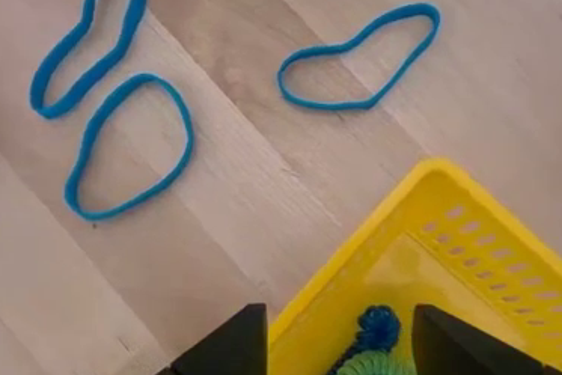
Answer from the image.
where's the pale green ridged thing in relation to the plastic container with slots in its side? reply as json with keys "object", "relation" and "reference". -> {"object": "pale green ridged thing", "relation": "in", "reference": "plastic container with slots in its side"}
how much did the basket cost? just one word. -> unknown
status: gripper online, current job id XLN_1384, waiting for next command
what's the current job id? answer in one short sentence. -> the current job id is XLN_1384.
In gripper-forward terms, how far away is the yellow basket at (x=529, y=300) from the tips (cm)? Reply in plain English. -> The forward distance from the fingertips along the gripper's pointing direction to the yellow basket at (x=529, y=300) is 6.6 cm.
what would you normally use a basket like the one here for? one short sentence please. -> it's normally used for holding and carrying small items.
